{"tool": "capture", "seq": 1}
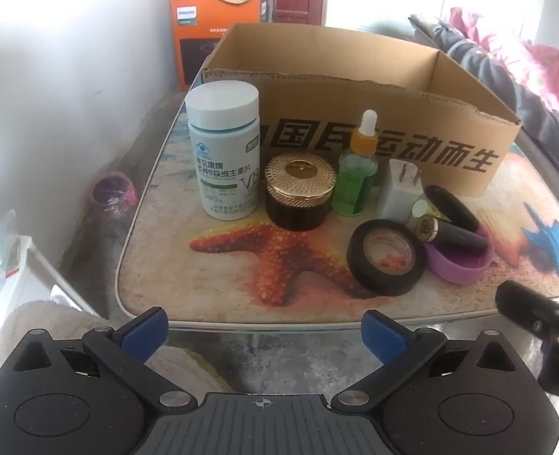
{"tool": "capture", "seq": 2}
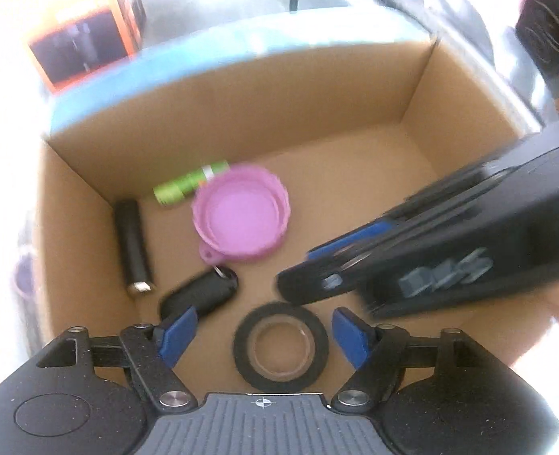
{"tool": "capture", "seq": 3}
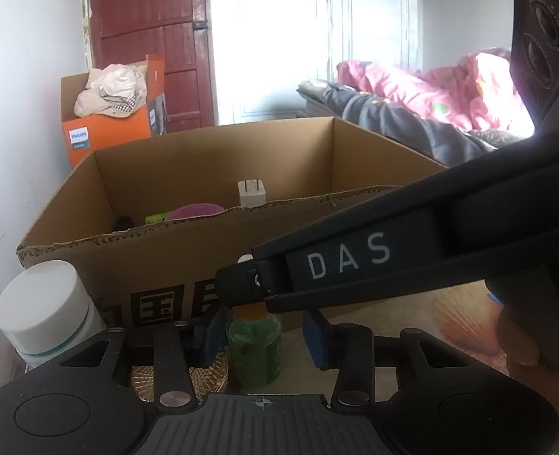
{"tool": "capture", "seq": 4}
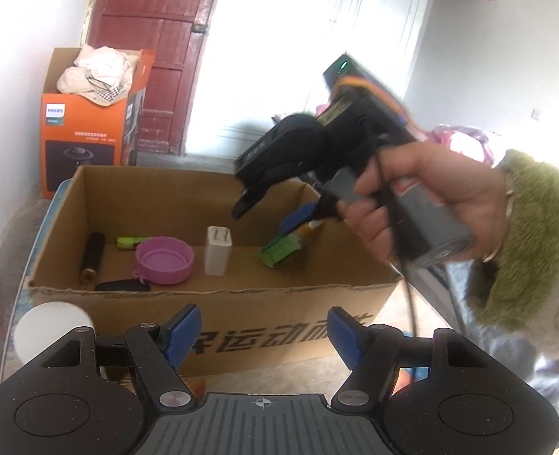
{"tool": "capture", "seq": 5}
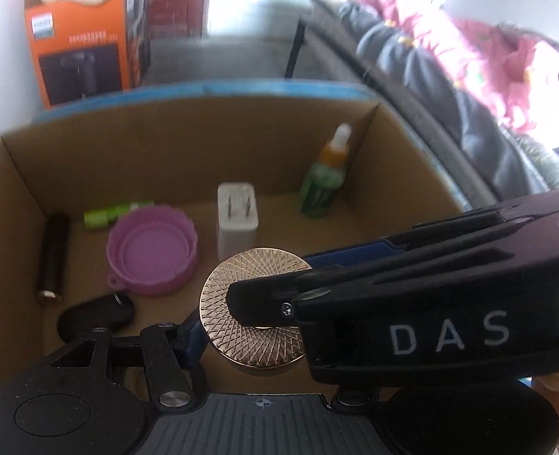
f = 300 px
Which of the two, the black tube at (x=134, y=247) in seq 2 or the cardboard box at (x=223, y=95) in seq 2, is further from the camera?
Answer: The black tube
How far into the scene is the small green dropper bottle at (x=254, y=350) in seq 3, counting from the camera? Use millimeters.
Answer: About 147 mm
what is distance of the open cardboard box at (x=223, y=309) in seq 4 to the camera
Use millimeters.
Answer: About 192 mm
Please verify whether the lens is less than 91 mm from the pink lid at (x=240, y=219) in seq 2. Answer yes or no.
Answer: No
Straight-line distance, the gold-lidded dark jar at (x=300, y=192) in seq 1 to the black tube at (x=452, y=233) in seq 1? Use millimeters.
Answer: About 120 mm
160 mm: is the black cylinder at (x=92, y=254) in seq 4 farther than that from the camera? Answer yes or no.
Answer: Yes
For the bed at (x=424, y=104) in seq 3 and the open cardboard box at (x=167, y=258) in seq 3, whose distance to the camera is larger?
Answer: The bed
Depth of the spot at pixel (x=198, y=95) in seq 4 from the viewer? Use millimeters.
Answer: About 1811 mm
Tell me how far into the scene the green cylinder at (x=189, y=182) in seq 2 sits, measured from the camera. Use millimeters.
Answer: About 220 mm
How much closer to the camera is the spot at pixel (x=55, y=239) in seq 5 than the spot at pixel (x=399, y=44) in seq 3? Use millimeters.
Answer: 1696 mm
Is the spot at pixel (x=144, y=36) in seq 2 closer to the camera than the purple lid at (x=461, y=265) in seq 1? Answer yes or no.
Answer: No
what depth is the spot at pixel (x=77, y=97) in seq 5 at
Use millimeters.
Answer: About 950 mm
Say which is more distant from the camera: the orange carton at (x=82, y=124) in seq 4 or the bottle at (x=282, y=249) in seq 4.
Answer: The orange carton
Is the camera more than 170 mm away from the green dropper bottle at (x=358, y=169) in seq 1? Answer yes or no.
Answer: Yes
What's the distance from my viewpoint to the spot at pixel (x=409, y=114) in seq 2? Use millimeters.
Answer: About 250 mm
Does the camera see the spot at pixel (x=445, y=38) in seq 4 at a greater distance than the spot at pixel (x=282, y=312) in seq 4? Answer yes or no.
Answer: Yes
